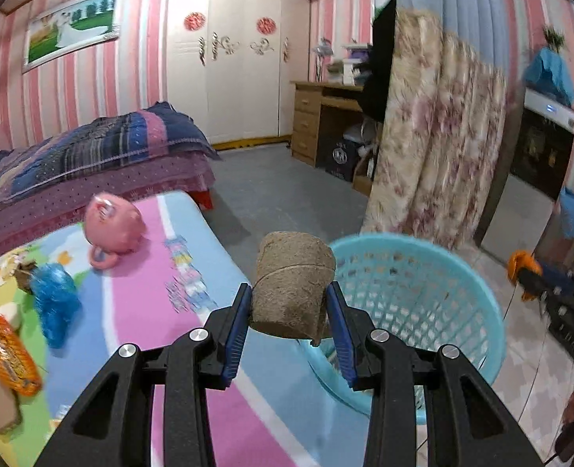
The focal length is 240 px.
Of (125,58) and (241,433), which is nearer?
(241,433)

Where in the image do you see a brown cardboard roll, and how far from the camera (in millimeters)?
[290,291], 110 millimeters

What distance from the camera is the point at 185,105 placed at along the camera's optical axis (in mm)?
1951

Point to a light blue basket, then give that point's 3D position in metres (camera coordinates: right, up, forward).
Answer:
[462,291], at (0.240, -0.080, 0.264)

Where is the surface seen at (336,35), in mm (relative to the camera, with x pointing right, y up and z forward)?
(517, 2052, 1874)

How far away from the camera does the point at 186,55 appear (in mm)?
1676

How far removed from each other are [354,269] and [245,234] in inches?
36.27

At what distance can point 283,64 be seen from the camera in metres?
2.205

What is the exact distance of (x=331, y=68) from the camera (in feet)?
6.200

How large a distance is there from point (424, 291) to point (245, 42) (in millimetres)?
2616

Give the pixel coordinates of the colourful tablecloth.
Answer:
(138, 314)

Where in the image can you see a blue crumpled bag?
(54, 295)

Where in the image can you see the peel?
[525, 259]

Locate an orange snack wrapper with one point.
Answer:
(6, 358)

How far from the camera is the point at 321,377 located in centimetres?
16.9

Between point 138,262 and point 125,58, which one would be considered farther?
point 125,58

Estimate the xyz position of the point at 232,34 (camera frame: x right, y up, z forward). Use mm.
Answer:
(-539, 1956, 1768)

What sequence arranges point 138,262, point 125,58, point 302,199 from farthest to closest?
point 125,58 > point 302,199 > point 138,262

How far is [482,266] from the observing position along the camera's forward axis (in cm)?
102.3

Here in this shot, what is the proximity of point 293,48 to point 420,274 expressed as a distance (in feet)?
9.169

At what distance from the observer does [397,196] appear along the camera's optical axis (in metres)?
0.670

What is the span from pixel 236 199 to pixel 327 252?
1.443 m

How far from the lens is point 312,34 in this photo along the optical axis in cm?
211.5
